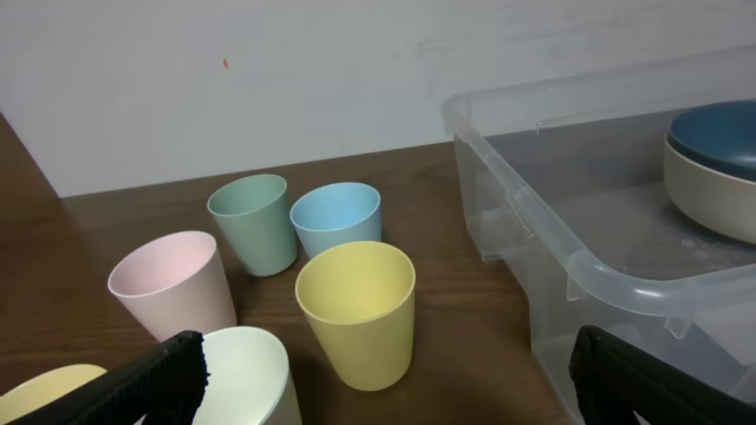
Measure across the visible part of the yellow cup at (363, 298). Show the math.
Real span: about 10.0 cm
Endpoints: (336, 246), (403, 374)
Apparent span = sqrt((403 - 336)^2 + (374 - 246)^2) = 144 px
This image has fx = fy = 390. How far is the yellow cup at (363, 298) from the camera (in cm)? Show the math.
Depth = focal length * real span / apparent span = 390 * 10.0 / 144 = 27.1 cm
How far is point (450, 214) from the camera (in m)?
0.44
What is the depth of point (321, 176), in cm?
56.3
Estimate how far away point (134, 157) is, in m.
0.60
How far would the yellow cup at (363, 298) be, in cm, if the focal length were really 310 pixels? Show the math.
Depth = focal length * real span / apparent span = 310 * 10.0 / 144 = 21.5 cm
